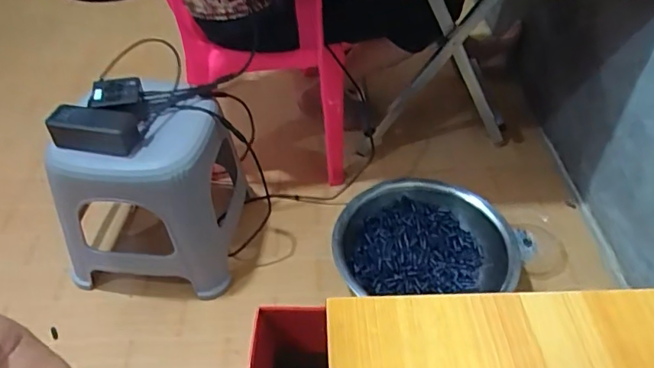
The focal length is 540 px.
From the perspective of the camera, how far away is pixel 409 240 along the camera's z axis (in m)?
1.129

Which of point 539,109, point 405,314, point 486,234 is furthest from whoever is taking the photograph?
point 539,109

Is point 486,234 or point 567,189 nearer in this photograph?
point 486,234

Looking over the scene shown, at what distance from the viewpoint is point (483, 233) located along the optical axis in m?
1.096

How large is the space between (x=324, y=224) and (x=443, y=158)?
0.375 meters

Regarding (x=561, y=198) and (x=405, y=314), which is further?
(x=561, y=198)

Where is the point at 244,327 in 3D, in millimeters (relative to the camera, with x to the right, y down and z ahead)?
(-149, 261, 972)

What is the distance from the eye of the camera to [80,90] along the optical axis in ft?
5.396

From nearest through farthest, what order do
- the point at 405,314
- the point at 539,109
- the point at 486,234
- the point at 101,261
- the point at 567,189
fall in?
the point at 405,314 < the point at 101,261 < the point at 486,234 < the point at 567,189 < the point at 539,109

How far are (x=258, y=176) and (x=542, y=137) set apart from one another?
68.4 centimetres

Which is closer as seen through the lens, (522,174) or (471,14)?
(471,14)

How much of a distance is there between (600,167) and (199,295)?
0.854 metres

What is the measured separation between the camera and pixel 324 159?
1274mm

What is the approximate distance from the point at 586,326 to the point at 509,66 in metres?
1.248

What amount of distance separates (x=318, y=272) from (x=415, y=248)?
0.700 ft

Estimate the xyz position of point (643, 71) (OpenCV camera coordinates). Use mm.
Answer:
(578, -206, 977)

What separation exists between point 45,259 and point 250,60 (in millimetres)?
598

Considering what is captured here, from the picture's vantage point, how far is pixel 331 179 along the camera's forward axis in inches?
50.60

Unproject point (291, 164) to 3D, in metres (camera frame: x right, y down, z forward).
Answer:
(-0.087, -0.048, 1.308)

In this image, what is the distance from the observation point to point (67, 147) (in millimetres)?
860

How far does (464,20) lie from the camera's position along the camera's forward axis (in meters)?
1.059

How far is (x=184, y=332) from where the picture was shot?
966mm

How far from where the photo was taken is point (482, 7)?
39.17 inches
